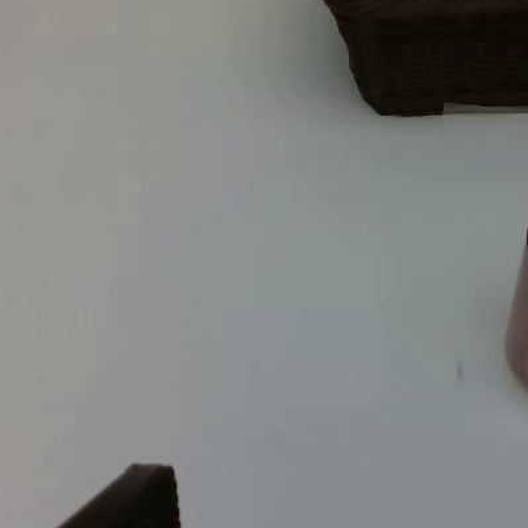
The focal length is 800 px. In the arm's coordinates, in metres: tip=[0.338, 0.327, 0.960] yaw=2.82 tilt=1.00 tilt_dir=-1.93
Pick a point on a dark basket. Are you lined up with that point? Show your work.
Dark basket: pixel (436, 37)
Where the gripper would land if lowered straight down: below the image
Offset right in the image ≈ 0.044 m
Offset up in the image ≈ 0.340 m
Image right, in the arm's axes = (cos(yaw), sin(yaw)) = (cos(2.82), sin(2.82)) = (-0.949, 0.316)
Image up, in the arm's axes = (-sin(yaw), cos(yaw)) = (-0.316, -0.949)
Move = offset right * image right + offset up * image up = 0.044 * (-0.949, 0.316) + 0.340 * (-0.316, -0.949) = (-0.149, -0.309) m
New position = tip + move = (0.338, 0.327) + (-0.149, -0.309) = (0.189, 0.018) m
Length of the move = sqrt((-0.149)^2 + (-0.309)^2) = 0.343 m
Lined up (within 0.02 m)? 0.343 >= 0.02, so no
